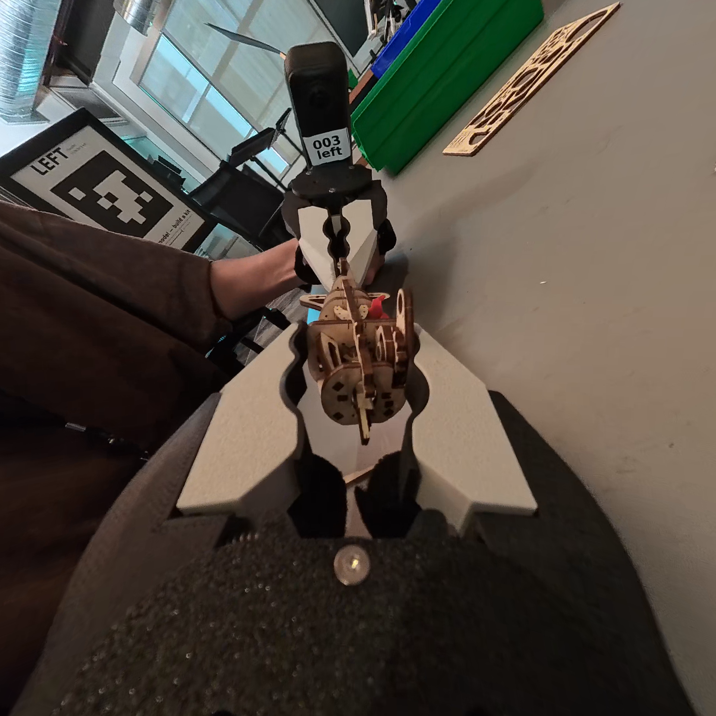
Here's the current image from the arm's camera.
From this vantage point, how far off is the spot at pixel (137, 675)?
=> Around 1.5 inches.
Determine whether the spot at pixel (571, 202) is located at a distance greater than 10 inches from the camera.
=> No.
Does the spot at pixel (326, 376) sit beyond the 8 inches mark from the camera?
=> No.
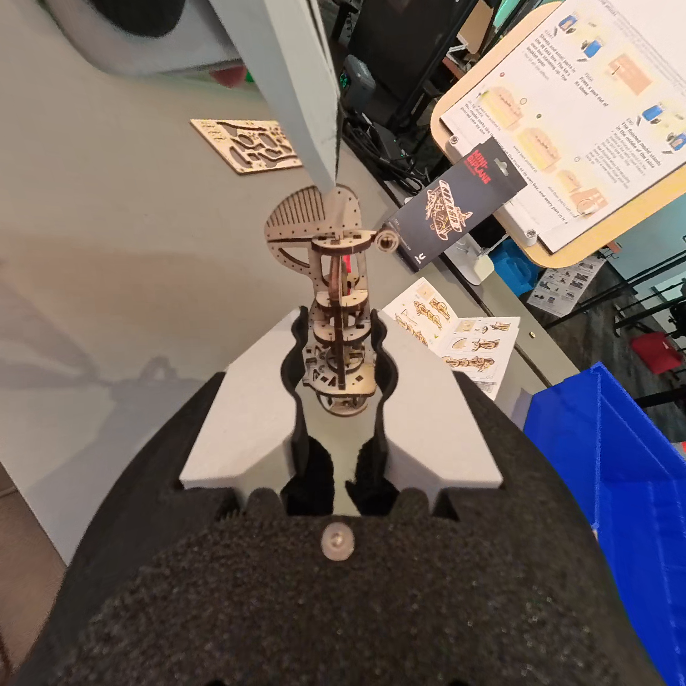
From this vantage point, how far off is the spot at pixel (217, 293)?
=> Around 10.5 inches.
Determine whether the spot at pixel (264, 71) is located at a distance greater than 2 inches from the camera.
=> Yes.
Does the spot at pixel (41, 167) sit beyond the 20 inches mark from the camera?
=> No.
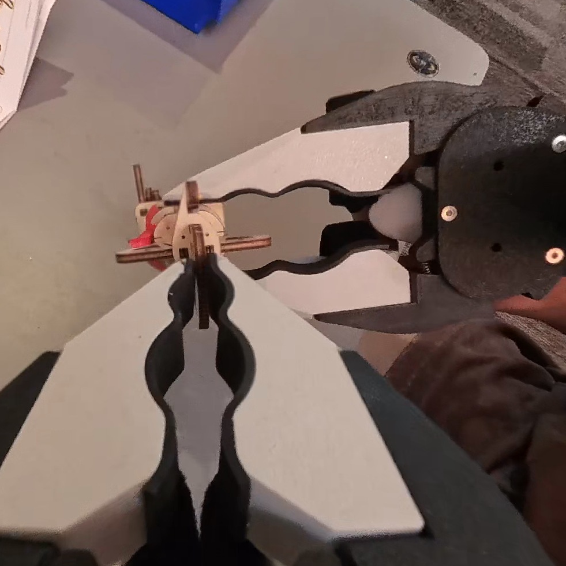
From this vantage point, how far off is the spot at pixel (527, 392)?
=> Around 16.7 inches.
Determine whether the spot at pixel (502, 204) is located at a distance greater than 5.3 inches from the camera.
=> Yes.
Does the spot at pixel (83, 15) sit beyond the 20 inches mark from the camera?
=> No.
